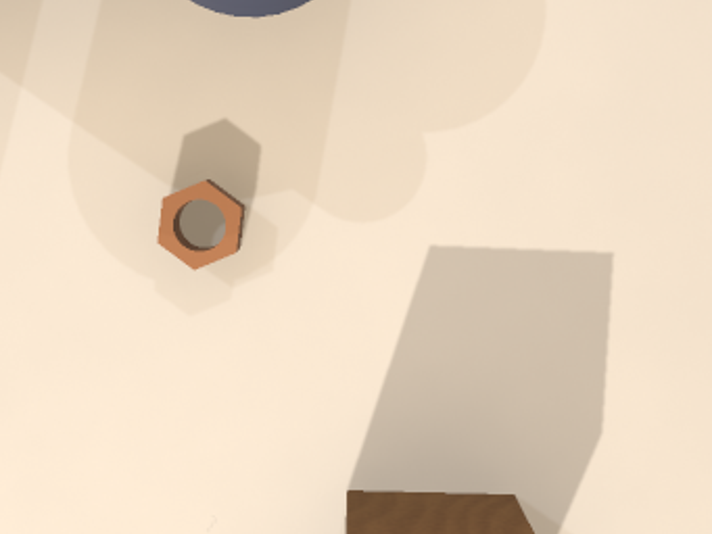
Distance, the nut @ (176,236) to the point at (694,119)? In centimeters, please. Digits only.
13.5
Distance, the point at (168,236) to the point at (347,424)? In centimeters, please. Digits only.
6.7
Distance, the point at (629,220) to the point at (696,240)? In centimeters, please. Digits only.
1.9
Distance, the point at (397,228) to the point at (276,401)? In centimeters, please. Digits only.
5.5
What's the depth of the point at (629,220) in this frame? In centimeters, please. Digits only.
25.9
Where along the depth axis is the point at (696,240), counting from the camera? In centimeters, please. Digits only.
25.9
